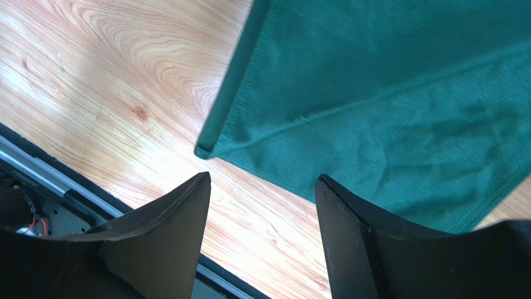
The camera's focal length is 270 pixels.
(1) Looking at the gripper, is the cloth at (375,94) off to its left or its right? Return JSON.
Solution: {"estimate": "right"}
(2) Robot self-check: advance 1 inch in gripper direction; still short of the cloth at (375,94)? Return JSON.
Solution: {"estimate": true}
